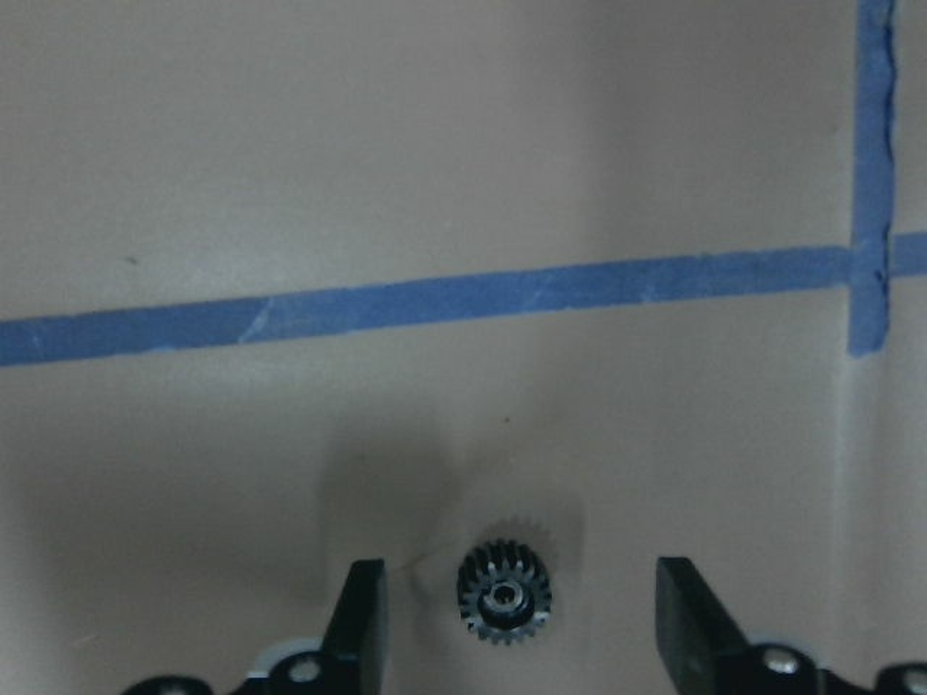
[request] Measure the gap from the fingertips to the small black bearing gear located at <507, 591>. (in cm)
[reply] 0.5
